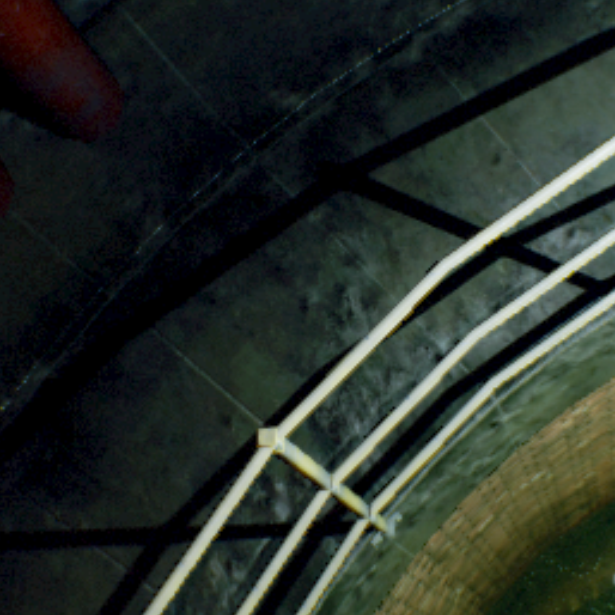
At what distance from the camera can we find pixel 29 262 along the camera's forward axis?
439 cm

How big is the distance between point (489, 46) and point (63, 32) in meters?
2.29

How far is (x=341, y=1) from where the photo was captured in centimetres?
448

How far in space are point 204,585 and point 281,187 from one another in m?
2.07

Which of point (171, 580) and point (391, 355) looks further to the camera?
point (391, 355)

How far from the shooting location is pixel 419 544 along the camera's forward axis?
146 inches

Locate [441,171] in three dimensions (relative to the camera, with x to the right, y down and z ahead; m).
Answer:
(0.69, -0.69, 3.87)

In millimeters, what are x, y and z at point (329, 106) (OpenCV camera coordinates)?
(128, -1140, 4340)

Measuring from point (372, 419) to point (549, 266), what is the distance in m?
1.05

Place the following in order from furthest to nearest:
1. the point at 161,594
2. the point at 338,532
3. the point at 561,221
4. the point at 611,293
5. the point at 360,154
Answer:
the point at 360,154 → the point at 561,221 → the point at 338,532 → the point at 611,293 → the point at 161,594

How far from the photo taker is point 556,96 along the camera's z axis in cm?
383

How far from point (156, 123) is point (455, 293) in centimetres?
212

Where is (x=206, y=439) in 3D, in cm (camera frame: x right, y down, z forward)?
(-47, 63, 365)

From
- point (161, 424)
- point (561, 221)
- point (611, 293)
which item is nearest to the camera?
point (611, 293)

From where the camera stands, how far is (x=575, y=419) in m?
5.14

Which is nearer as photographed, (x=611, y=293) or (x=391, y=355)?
(x=611, y=293)

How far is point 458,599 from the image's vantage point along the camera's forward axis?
251 inches

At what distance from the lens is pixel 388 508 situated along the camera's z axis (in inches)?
126

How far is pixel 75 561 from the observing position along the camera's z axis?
3.61 metres

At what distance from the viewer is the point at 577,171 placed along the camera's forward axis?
2211 mm

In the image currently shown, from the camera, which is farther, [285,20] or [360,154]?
[285,20]

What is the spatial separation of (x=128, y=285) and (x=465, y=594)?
4132 millimetres

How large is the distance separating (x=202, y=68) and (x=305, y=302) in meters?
1.72
